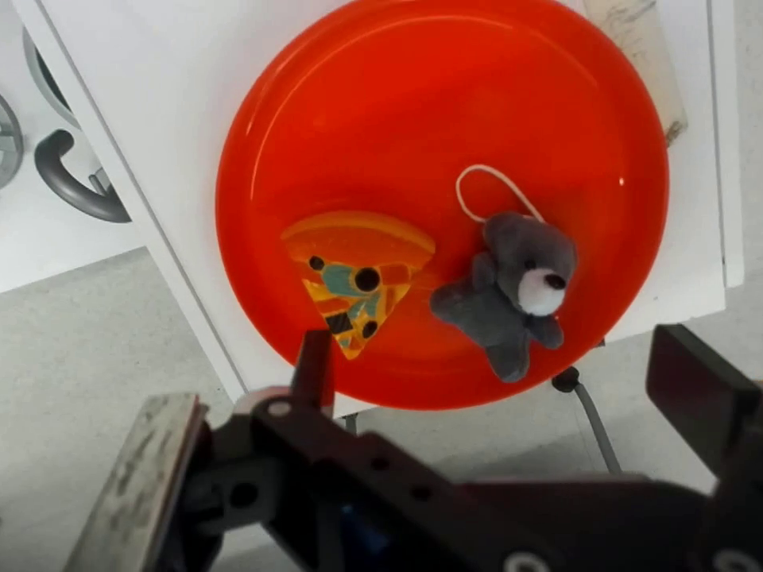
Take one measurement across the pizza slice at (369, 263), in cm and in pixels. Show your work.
Actual size ≈ 5.7 cm
Endpoints: (311, 298), (423, 233)
Apparent size = √((423 - 311)² + (298 - 233)²) = 129 px
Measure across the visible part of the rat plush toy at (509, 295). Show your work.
Actual size ≈ 5.8 cm
Endpoints: (469, 337), (567, 237)
Apparent size = √((567 - 469)² + (337 - 237)²) = 140 px
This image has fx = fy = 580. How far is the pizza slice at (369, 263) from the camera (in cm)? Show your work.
Distance from the camera = focal length · actual size / apparent size = 580 · 5.7 / 129 = 25.6 cm
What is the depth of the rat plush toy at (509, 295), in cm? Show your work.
Distance from the camera = focal length · actual size / apparent size = 580 · 5.8 / 140 = 24.0 cm
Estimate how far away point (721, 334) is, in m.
1.22
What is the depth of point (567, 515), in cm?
8.7
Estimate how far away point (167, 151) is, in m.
0.24
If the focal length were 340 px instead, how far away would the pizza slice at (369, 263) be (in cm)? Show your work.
Distance from the camera = focal length · actual size / apparent size = 340 · 5.7 / 129 = 15.0 cm
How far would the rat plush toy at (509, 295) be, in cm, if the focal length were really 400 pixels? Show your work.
Distance from the camera = focal length · actual size / apparent size = 400 · 5.8 / 140 = 16.6 cm
